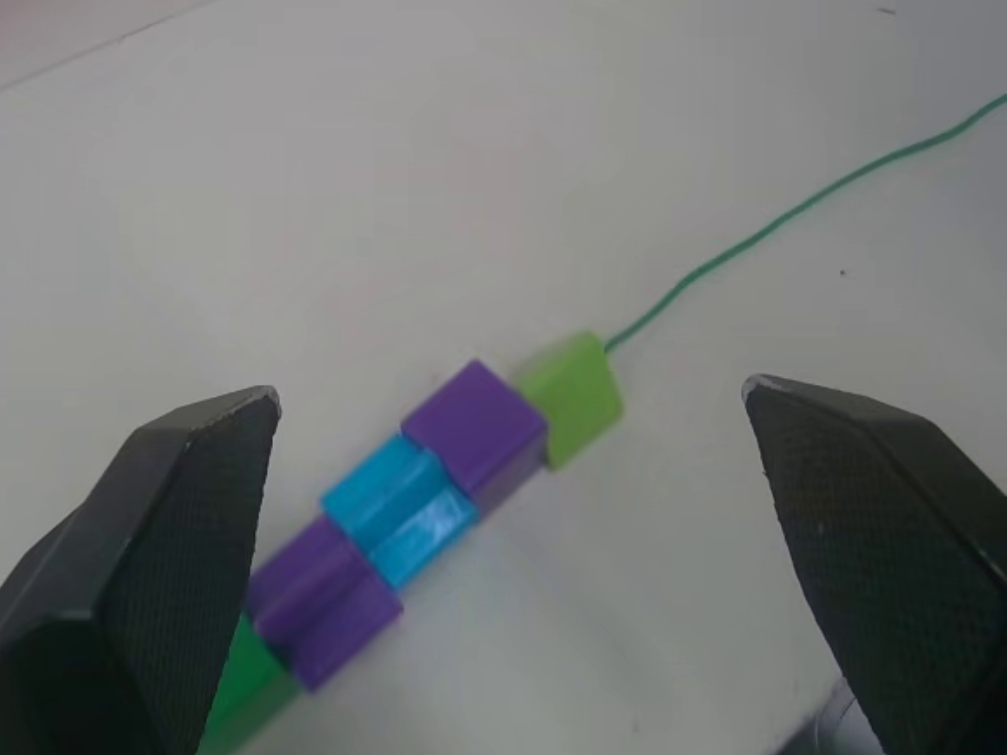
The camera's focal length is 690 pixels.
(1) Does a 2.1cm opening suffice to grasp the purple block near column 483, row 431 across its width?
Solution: No.
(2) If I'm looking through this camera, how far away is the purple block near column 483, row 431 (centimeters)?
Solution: 17.4
